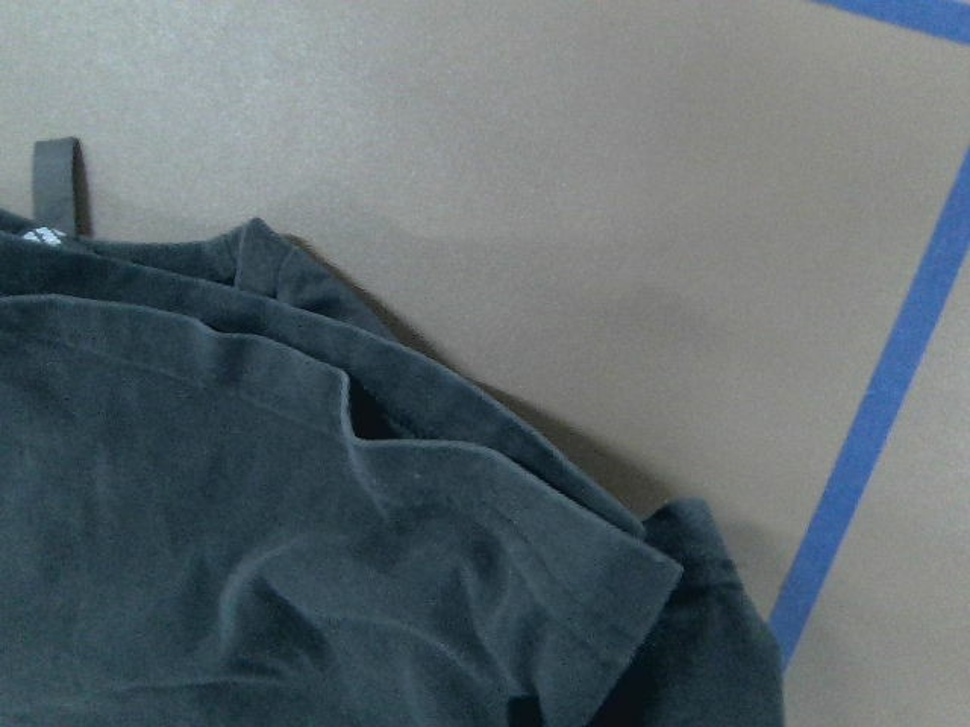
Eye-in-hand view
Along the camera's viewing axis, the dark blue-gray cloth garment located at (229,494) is 0.23 meters out.
